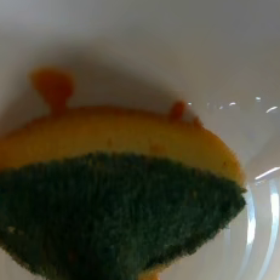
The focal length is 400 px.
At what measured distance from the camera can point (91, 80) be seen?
88 mm

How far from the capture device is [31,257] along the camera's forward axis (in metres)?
0.072

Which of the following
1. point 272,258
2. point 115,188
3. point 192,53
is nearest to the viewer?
point 115,188

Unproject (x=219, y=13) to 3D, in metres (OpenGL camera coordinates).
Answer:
(0.017, 0.028, -0.090)

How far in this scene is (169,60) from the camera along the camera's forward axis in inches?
3.57

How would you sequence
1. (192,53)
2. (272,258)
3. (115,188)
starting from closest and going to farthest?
1. (115,188)
2. (192,53)
3. (272,258)

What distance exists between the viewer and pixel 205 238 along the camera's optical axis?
8.0cm

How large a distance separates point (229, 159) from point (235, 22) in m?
0.033

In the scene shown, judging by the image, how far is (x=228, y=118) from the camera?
100 millimetres

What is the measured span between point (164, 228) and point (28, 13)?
0.166 feet

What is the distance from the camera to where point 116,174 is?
0.229 ft

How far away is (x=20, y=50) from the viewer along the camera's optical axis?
82 mm

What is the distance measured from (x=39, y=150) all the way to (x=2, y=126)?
1.8 centimetres

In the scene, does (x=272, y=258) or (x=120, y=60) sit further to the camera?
(x=272, y=258)

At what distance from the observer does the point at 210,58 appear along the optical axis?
0.093 metres

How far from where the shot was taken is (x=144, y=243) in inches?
2.90

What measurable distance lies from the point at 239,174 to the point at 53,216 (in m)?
0.055

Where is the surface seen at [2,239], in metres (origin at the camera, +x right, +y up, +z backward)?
(-0.026, -0.019, -0.073)

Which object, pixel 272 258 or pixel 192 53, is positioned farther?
pixel 272 258

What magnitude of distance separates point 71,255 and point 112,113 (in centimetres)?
3.2

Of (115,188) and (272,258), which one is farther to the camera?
(272,258)

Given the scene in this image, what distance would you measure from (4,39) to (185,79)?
1.63 inches

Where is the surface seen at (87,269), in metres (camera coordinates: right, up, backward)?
(-0.010, -0.024, -0.071)
